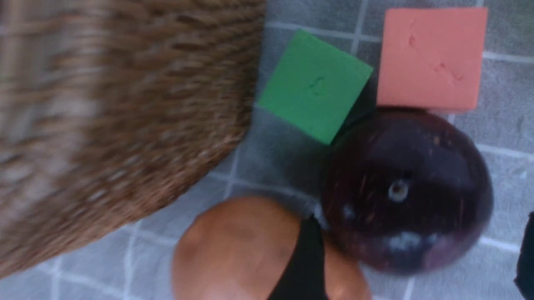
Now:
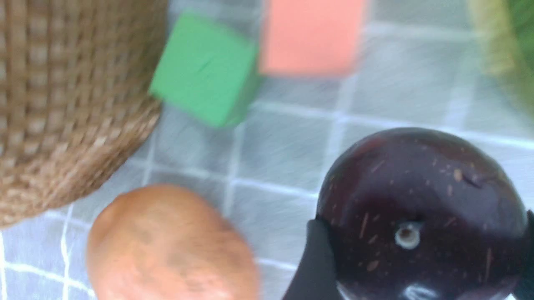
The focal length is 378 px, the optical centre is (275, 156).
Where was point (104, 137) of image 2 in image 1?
[207, 149]
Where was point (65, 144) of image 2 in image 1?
[180, 155]
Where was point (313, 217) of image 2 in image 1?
hidden
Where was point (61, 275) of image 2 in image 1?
[121, 289]
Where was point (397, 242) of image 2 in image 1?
moved
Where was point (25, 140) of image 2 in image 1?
[156, 149]
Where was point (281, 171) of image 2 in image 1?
hidden
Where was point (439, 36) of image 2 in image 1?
out of view
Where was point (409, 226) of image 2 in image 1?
moved
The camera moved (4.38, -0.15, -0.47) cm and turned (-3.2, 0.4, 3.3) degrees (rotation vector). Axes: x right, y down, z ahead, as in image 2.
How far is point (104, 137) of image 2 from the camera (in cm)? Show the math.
Match in image 1: (207, 149)
Lens distortion: small
Without the rotation = (207, 149) rotated by (3.2, -0.4, -3.3) degrees = (203, 132)
Disparity in x = 203 − 104 = 99 px
Pixels from centre = 203 − 275 = -72 px
Depth = (focal length × move right − pixels from centre × move ahead) / disparity = (378 × 4.38 − (-72) × (-0.47)) / 99 = (1655.64 − 33.84) / 99 = 1621.8 / 99 = 16.4 cm
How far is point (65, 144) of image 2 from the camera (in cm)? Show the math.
Match in image 1: (180, 155)
Lens distortion: small
Without the rotation = (180, 155) rotated by (3.2, -0.4, -3.3) degrees = (177, 139)
Disparity in x = 177 − 65 = 112 px
Pixels from centre = 177 − 275 = -98 px
Depth = (focal length × move right − pixels from centre × move ahead) / disparity = (378 × 4.38 − (-98) × (-0.47)) / 112 = (1655.64 − 46.06) / 112 = 1609.58 / 112 = 14.4 cm
